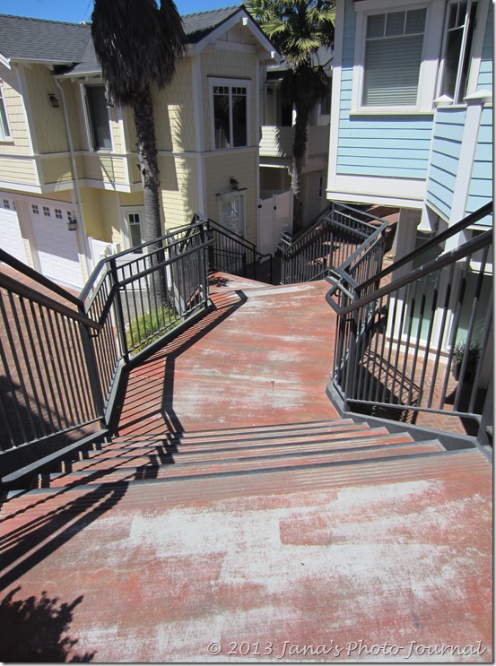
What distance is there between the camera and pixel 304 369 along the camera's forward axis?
5.55 m

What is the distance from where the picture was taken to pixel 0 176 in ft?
49.0

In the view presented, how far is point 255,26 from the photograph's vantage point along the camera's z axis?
13.3 m

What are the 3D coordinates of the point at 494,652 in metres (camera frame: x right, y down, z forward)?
(0.87, 1.13, 1.59)

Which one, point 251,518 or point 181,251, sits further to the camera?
point 181,251

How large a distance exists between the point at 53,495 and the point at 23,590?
30.6 inches

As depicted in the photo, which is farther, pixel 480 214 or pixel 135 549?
pixel 480 214

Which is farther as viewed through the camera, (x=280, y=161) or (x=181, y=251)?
(x=280, y=161)

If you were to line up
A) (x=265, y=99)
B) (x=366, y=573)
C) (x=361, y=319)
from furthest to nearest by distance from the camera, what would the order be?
(x=265, y=99) → (x=361, y=319) → (x=366, y=573)

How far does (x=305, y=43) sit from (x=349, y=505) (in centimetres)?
1688

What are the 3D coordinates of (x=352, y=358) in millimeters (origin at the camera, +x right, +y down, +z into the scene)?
(969, 242, 4207)

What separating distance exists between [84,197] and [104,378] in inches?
479

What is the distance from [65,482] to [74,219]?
1396 cm

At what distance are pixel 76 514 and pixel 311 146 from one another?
1932cm

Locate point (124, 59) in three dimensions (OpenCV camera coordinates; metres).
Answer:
(-2.67, -5.89, 9.73)

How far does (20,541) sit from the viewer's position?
229 centimetres

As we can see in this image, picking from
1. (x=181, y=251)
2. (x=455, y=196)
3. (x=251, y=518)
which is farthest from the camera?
(x=181, y=251)

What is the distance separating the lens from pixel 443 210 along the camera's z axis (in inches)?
226

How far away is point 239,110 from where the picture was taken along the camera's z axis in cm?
1442

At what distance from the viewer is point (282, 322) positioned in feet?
23.0

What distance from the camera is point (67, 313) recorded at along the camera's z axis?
3.61 metres

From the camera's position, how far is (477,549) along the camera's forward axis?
6.62 ft

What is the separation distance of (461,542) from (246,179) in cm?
1464
